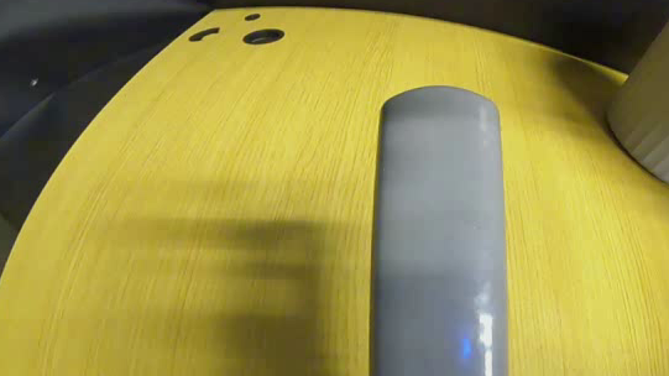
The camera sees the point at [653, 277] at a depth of twenty-five centimetres.
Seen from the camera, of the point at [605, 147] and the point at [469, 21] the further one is the point at [469, 21].
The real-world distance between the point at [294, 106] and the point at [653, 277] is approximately thirty-seven centimetres.
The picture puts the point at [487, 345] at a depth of nine centimetres.
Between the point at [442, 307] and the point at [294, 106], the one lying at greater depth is the point at [294, 106].
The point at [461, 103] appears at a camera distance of thirteen centimetres.
